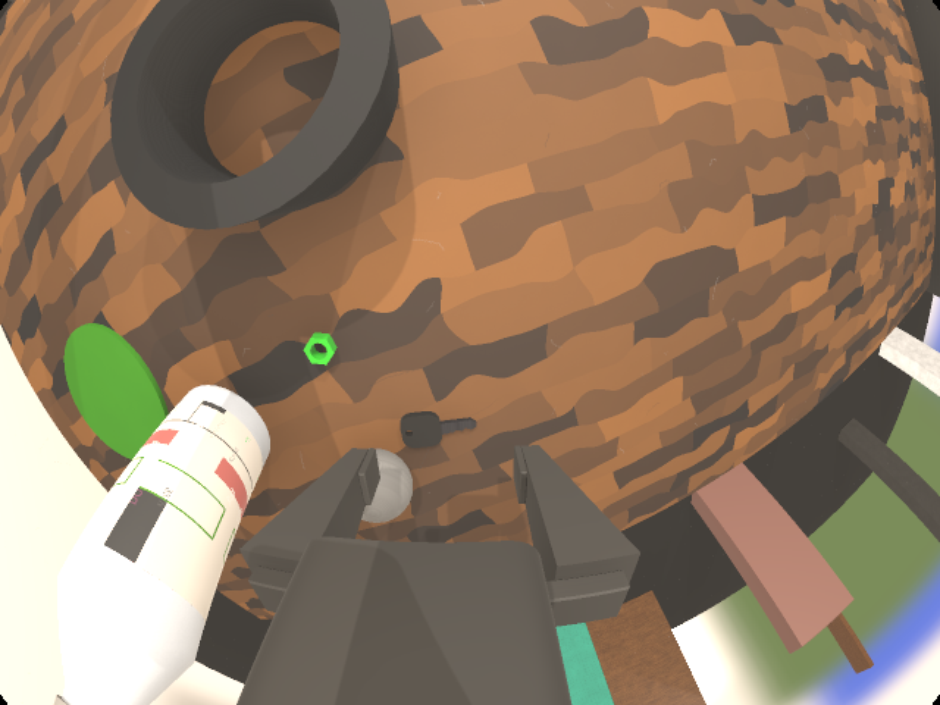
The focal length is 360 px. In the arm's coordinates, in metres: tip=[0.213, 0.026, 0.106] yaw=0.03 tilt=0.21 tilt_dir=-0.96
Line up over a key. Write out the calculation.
Key: pixel (429, 428)
Going straight down, the gripper lands at: (436, 382)
Error right in the image ≈ -0.006 m
Error up in the image ≈ -0.025 m
Image right, in the arm's axes = (cos(yaw), sin(yaw)) = (cos(0.03), sin(0.03)) = (1.000, 0.030)
Image up, in the arm's axes = (-sin(yaw), cos(yaw)) = (-0.030, 1.000)
Move = error right × image right + error up × image up = -0.006 × (1.000, 0.030) + (-0.025) × (-0.030, 1.000) = (-0.005, -0.025) m
Goal = tip + move = (0.213, 0.026) + (-0.005, -0.025) = (0.208, 0.001) m
Length of the move = √((-0.005)² + (-0.025)²) = 0.025 m
Lined up already (within 0.02 m)? 0.025 ≥ 0.02, so no
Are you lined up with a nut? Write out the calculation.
Nut: pixel (317, 354)
Going straight down, the gripper lands at: (436, 382)
Error right in the image ≈ -0.055 m
Error up in the image ≈ 0.021 m
Image right, in the arm's axes = (cos(yaw), sin(yaw)) = (cos(0.03), sin(0.03)) = (1.000, 0.030)
Image up, in the arm's axes = (-sin(yaw), cos(yaw)) = (-0.030, 1.000)
Move = error right × image right + error up × image up = -0.055 × (1.000, 0.030) + 0.021 × (-0.030, 1.000) = (-0.056, 0.019) m
Goal = tip + move = (0.213, 0.026) + (-0.056, 0.019) = (0.157, 0.045) m
Length of the move = √((-0.056)² + 0.019²) = 0.059 m
Lined up (within 0.02 m)? 0.059 ≥ 0.02, so no
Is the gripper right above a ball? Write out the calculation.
Ball: pixel (389, 489)
Going straight down, the gripper lands at: (436, 382)
Error right in the image ≈ -0.027 m
Error up in the image ≈ -0.038 m
Image right, in the arm's axes = (cos(yaw), sin(yaw)) = (cos(0.03), sin(0.03)) = (1.000, 0.030)
Image up, in the arm's axes = (-sin(yaw), cos(yaw)) = (-0.030, 1.000)
Move = error right × image right + error up × image up = -0.027 × (1.000, 0.030) + (-0.038) × (-0.030, 1.000) = (-0.026, -0.039) m
Goal = tip + move = (0.213, 0.026) + (-0.026, -0.039) = (0.187, -0.013) m
Length of the move = √((-0.026)² + (-0.039)²) = 0.047 m
Lined up (within 0.02 m)? 0.047 ≥ 0.02, so no
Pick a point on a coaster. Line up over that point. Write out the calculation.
Coaster: pixel (113, 388)
Going straight down, the gripper lands at: (436, 382)
Error right in the image ≈ -0.209 m
Error up in the image ≈ 0.011 m
Image right, in the arm's axes = (cos(yaw), sin(yaw)) = (cos(0.03), sin(0.03)) = (1.000, 0.030)
Image up, in the arm's axes = (-sin(yaw), cos(yaw)) = (-0.030, 1.000)
Move = error right × image right + error up × image up = -0.209 × (1.000, 0.030) + 0.011 × (-0.030, 1.000) = (-0.209, 0.005) m
Goal = tip + move = (0.213, 0.026) + (-0.209, 0.005) = (0.004, 0.031) m
Length of the move = √((-0.209)² + 0.005²) = 0.209 m
Lined up already (within 0.02 m)? 0.209 ≥ 0.02, so no
